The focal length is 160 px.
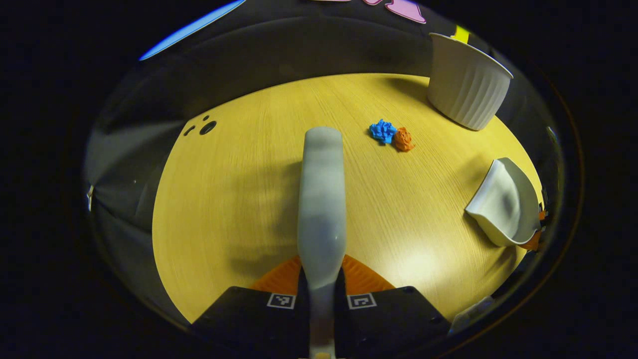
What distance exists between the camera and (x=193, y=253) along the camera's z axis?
6.46 inches

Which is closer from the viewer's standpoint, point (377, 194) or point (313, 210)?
point (313, 210)

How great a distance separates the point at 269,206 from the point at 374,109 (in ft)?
0.902

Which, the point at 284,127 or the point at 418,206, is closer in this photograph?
the point at 418,206

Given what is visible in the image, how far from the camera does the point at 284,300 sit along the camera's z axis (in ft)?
0.206

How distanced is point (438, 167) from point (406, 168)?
62mm

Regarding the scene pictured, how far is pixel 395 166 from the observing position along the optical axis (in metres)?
0.206

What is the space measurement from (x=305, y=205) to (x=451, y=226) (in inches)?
7.92

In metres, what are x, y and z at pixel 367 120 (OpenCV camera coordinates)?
(0.086, -0.127, 0.257)

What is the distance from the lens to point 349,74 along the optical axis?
36.7 cm

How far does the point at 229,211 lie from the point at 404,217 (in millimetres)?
232

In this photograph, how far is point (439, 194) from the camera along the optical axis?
0.177 metres

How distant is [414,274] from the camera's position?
13.3 cm

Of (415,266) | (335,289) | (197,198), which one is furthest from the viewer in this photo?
(197,198)

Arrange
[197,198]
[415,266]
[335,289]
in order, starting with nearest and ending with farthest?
[335,289], [415,266], [197,198]

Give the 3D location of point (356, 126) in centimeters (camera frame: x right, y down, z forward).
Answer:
(6.4, -10.9, 25.0)

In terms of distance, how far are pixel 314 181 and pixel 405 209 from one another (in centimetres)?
13.3

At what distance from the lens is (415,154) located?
8.37 inches

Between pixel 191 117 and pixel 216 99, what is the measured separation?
0.119 m

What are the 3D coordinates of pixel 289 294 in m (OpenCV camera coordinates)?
(-0.018, 0.079, 0.075)

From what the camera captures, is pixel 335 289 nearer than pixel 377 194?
Yes

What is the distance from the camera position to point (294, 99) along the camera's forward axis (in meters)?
0.312

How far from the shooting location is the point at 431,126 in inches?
9.43
